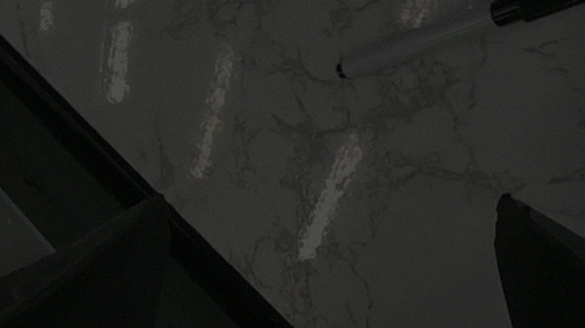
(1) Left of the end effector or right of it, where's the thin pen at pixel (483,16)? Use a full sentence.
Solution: From the hand's current position, the thin pen at pixel (483,16) is to the right.
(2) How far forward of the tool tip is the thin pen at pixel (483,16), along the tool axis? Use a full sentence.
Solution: The axial distance from the jaws to the thin pen at pixel (483,16) is 7.6 cm.
